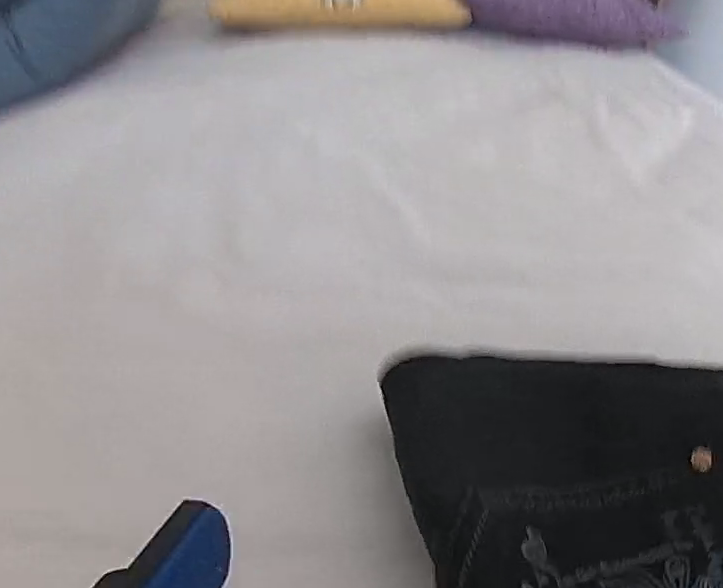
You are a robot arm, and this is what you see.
- depth of the spot at pixel column 347, row 249
Answer in a sentence.
- From where the picture was taken, the spot at pixel column 347, row 249 is about 0.418 meters away.
- Could you work out the distance between the spot at pixel column 22, row 436 and the spot at pixel column 425, row 116? Answer in a sentence.
- The segment joining the spot at pixel column 22, row 436 and the spot at pixel column 425, row 116 has a length of 0.505 meters.
- Which one is more distant from the lens: the spot at pixel column 22, row 436 or the spot at pixel column 558, row 139? Answer in a sentence.
- Out of the spot at pixel column 22, row 436 and the spot at pixel column 558, row 139, the one further from the camera is the spot at pixel column 558, row 139.
- Which one is closer up, the spot at pixel column 18, row 571 or the spot at pixel column 126, row 317? Answer in a sentence.
- Weighing the spot at pixel column 18, row 571 against the spot at pixel column 126, row 317 for camera distance, the nearer is the spot at pixel column 18, row 571.
- Give the depth of the spot at pixel column 559, row 305 relative to the camera. Answer in a sentence.
- The spot at pixel column 559, row 305 lies at roughly 0.370 meters from the camera.
- How far is the spot at pixel column 126, row 317 located from the spot at pixel column 559, row 305? Answer in a sentence.
- The Euclidean distance from the spot at pixel column 126, row 317 to the spot at pixel column 559, row 305 measures 0.267 meters.
